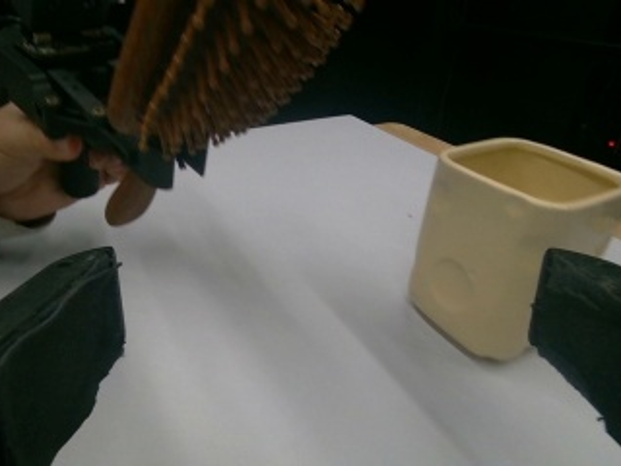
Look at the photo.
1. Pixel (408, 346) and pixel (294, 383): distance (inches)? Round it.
The Euclidean distance from pixel (408, 346) to pixel (294, 383) measures 3 in.
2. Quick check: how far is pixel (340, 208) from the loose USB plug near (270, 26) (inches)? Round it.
I can't see the loose USB plug here.
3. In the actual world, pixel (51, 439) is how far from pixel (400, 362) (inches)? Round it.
The distance from pixel (51, 439) to pixel (400, 362) is 9 in.
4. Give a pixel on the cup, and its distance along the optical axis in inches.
(509, 241), 8 in
